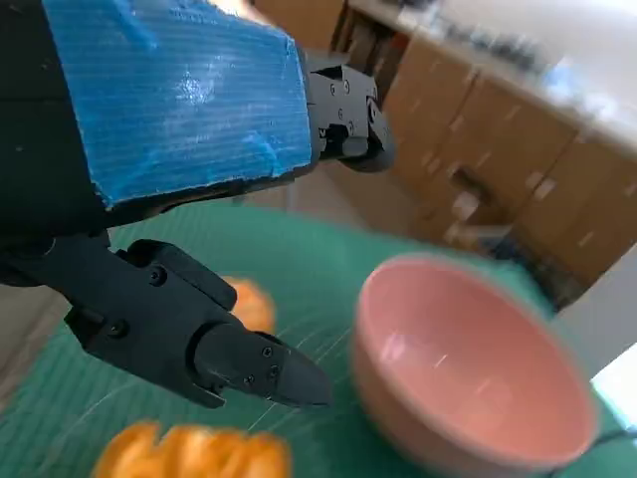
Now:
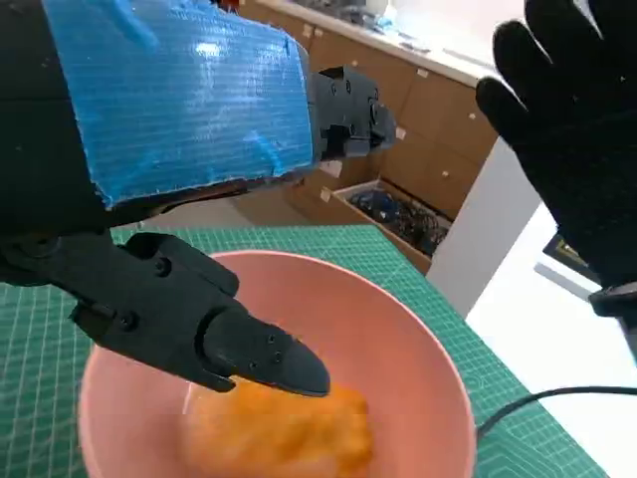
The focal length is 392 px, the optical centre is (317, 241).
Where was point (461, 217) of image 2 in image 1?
[598, 285]
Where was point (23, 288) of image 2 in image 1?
[272, 247]
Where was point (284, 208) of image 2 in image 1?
[407, 233]
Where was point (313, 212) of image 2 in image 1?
[434, 244]
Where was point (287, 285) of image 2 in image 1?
[458, 294]
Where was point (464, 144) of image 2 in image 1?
[616, 214]
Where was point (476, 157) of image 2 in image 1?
[627, 230]
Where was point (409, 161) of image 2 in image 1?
[547, 218]
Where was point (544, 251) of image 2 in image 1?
out of view
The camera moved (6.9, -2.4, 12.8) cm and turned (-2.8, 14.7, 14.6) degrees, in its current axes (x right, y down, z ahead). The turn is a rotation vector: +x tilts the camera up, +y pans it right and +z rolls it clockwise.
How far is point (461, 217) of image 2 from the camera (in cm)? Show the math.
Match in image 1: (598, 285)
Lens distortion: small
With the camera's turn undone = (598, 285) rotated by (2.8, -14.7, -14.6) degrees = (467, 210)
Disparity in y = 210 - 217 = -7 px, too small to triangulate
Estimated depth ~ 97.2 cm
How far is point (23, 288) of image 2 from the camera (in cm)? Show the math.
Match in image 1: (272, 247)
Lens distortion: small
With the camera's turn undone = (272, 247) rotated by (2.8, -14.7, -14.6) degrees = (166, 253)
Disparity in x = 166 - 23 = 143 px
Pixels from centre = 166 - 317 = -151 px
Depth = (focal length * move right - pixels from centre * move ahead) / disparity = (392 * 6.9 - (-151) * 12.8) / 143 = (2704.8 - (-1932.8)) / 143 = 4637.6 / 143 = 32.4 cm
